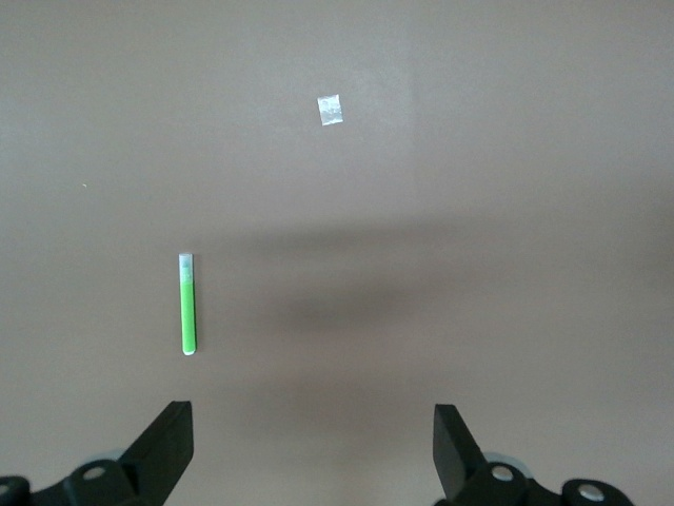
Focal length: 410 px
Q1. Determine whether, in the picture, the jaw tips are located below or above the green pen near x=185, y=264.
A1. below

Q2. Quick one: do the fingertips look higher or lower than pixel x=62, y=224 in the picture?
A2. lower

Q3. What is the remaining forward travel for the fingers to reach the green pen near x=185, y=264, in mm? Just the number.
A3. 341

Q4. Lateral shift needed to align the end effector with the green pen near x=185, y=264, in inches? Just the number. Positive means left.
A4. 7.1

